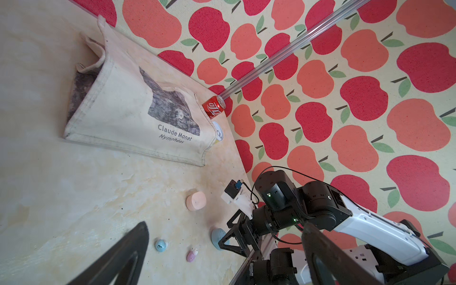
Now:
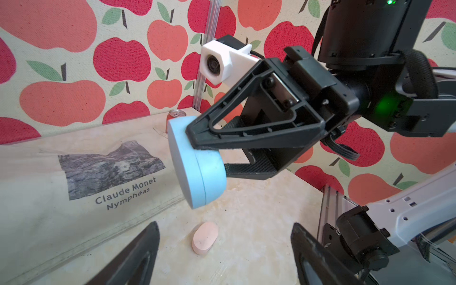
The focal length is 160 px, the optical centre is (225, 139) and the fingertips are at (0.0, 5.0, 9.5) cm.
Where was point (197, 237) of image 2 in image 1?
[194, 197]
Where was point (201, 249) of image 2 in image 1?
[193, 206]
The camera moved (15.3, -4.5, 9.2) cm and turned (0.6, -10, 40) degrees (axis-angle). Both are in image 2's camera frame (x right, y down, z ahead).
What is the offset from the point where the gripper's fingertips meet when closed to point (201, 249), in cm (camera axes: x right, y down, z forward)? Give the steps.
Match in image 1: (193, 206)
Lens distortion: small
With the camera's turn undone = (193, 206) rotated by (-0.6, 10, -40) degrees = (270, 204)
Shift in x = 270 - 201 = 69 px
Pixels from centre = 270 - 225 = 45 px
Depth = (focal length · move right - pixels from centre · move ahead) / shift = (160 · 15.3 - 45 · 9.2) / 69 = (2448 - 414) / 69 = 2034 / 69 = 29.5 cm
Right of the camera ≈ -4.4 cm
Down from the camera ≈ 18.9 cm
Offset = (right, down, depth) - fingertips = (-4.4, 18.9, 29.5) - (0.0, 5.0, 9.5) = (-4.4, 13.9, 20.0) cm
Between the fingers? no
